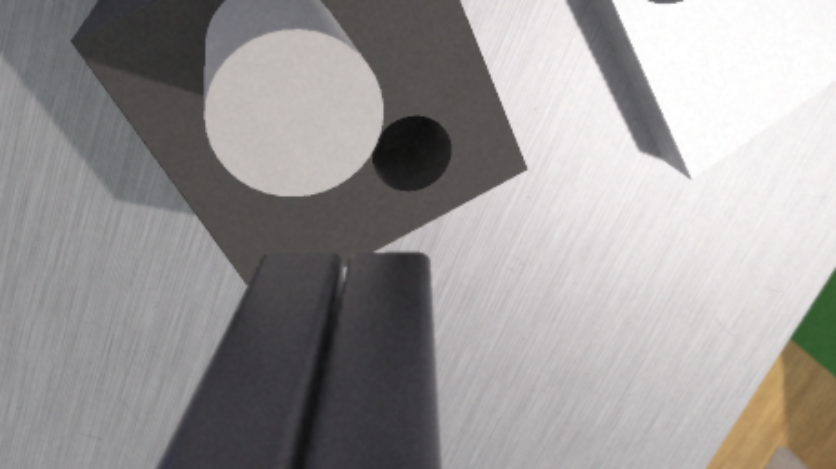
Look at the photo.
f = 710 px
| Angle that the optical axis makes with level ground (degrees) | 57 |
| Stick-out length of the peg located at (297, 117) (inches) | 1.8 |
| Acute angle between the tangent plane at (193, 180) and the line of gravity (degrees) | 90 |
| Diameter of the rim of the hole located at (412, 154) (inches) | 0.8 |
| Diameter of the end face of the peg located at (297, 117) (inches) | 1.2 |
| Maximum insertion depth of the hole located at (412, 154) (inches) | 1.2 |
